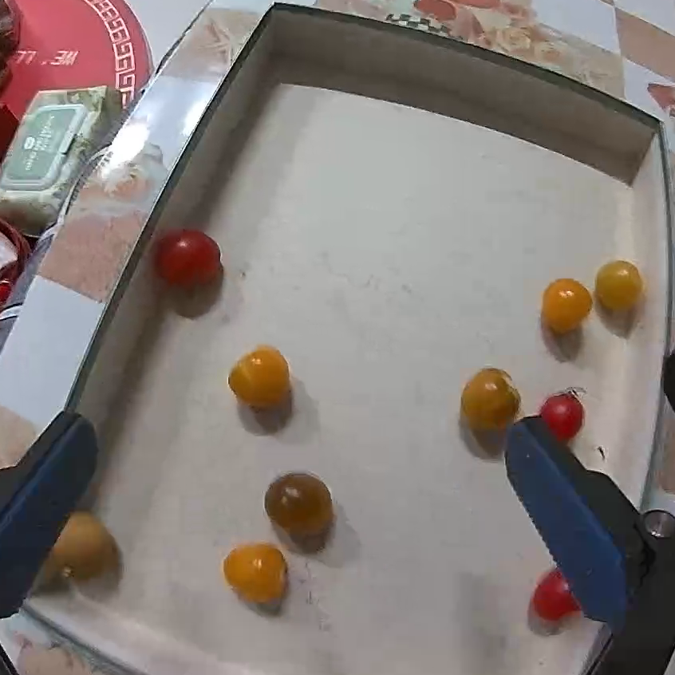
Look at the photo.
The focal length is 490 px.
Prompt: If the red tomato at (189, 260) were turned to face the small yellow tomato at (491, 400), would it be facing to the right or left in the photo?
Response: right

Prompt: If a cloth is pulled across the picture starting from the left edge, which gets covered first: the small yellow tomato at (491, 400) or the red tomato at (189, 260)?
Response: the red tomato

